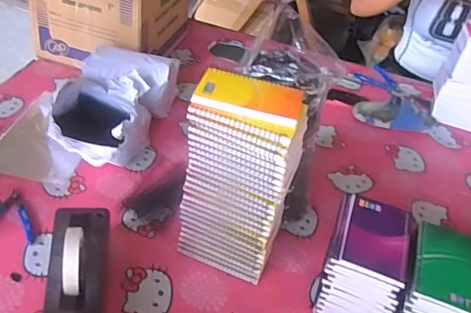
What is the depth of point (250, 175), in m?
0.643
